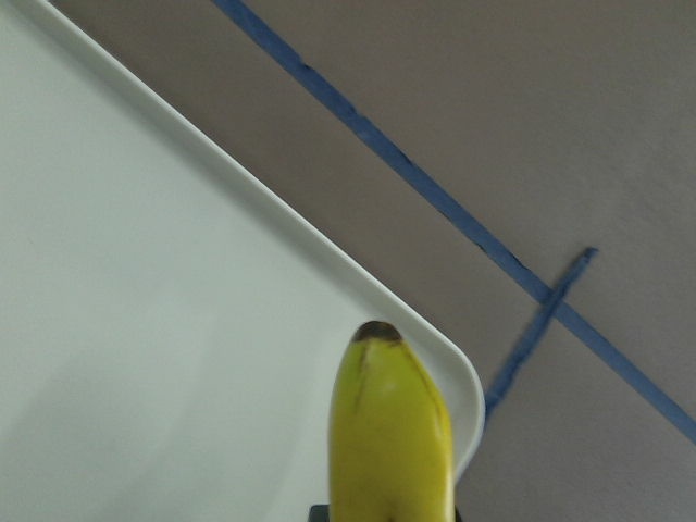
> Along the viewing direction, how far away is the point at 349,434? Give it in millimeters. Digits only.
122
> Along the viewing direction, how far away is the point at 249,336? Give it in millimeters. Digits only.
221
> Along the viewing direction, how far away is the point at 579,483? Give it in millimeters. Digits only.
270
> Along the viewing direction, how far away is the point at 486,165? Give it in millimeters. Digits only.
259
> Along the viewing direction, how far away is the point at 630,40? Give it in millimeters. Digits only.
288
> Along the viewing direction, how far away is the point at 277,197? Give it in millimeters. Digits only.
220
